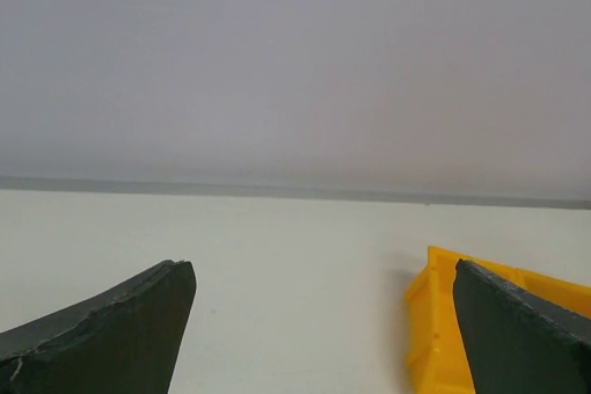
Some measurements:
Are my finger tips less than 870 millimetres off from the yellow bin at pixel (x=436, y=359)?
yes
